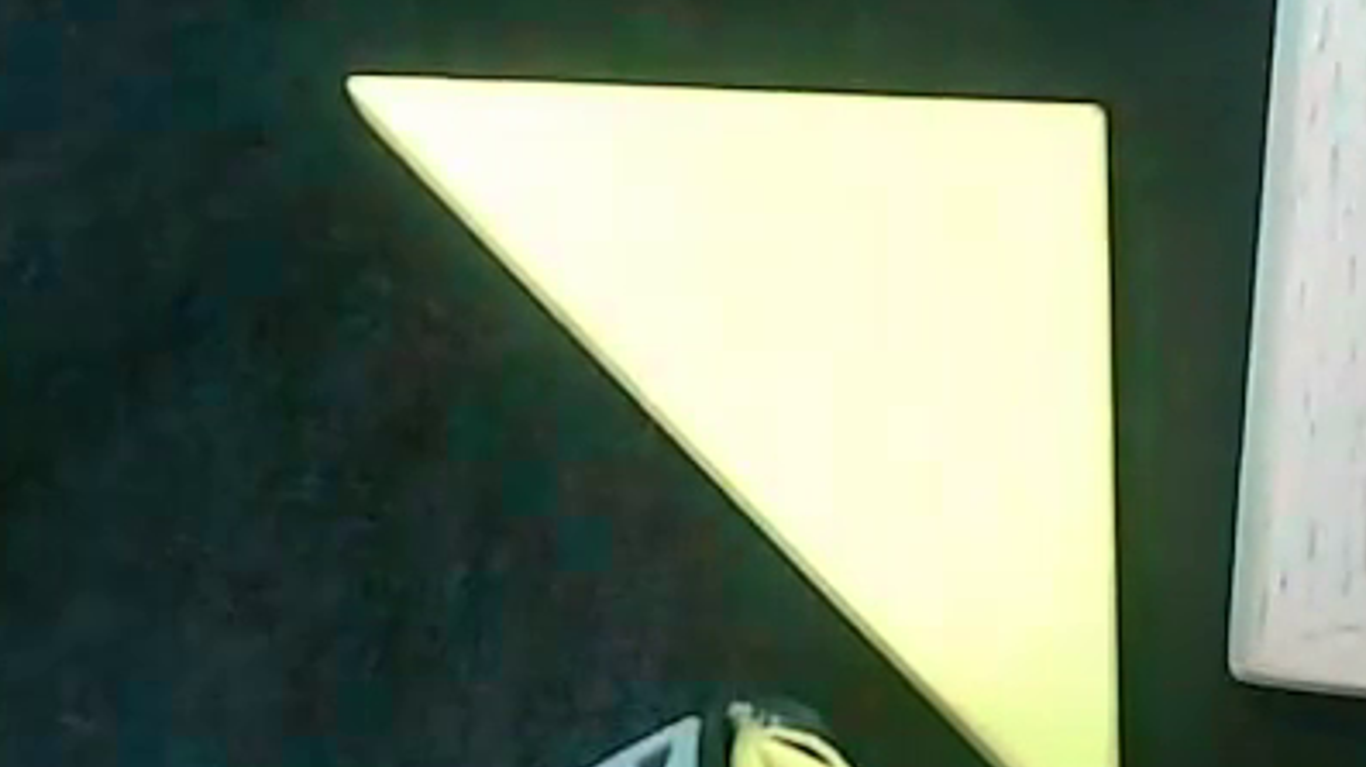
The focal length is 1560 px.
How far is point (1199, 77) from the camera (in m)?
0.146
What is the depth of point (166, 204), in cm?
14.3
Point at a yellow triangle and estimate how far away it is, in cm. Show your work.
Position in the image: (868, 349)
Edges: (720, 483), (1102, 110)
Size in the image = √((1102 − 720)² + (483 − 110)²) = 534 px
Real size ≈ 4.9 cm
Distance from the camera = focal length × real size / size in the image = 1560 × 4.9 / 534 = 14.3 cm
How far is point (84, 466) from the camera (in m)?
0.140
